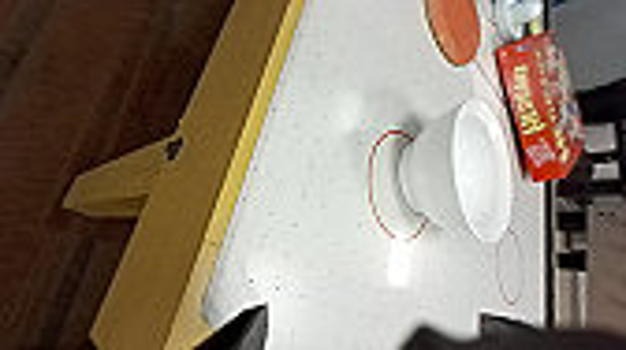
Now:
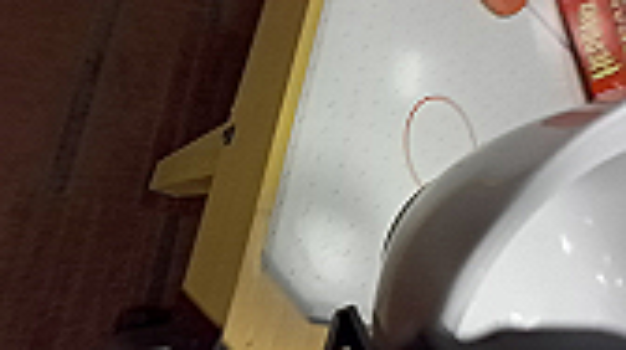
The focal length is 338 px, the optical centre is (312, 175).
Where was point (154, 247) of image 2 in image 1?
[58, 276]
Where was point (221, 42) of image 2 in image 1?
[169, 56]
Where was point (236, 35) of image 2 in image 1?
[186, 51]
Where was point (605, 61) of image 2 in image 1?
[533, 119]
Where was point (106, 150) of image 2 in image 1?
[11, 157]
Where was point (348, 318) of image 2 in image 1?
out of view
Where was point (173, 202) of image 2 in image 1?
[90, 224]
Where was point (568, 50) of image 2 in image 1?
[504, 106]
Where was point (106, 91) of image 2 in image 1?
[22, 89]
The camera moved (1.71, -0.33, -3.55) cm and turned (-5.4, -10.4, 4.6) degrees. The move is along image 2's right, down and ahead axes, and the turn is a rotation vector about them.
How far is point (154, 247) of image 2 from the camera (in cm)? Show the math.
Same point in image 1: (58, 276)
Lens distortion: small
Without the rotation = (58, 276) rotated by (5.4, 10.4, -4.6) degrees = (154, 249)
Disparity in y = 249 - 247 = 2 px, too small to triangulate
Estimated depth ≈ 93.6 cm
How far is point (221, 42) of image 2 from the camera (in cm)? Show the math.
Same point in image 1: (169, 56)
Lens distortion: small
Without the rotation = (169, 56) rotated by (5.4, 10.4, -4.6) degrees = (223, 37)
Disparity in y = 37 - 42 = -5 px, too small to triangulate
Estimated depth ≈ 107.7 cm
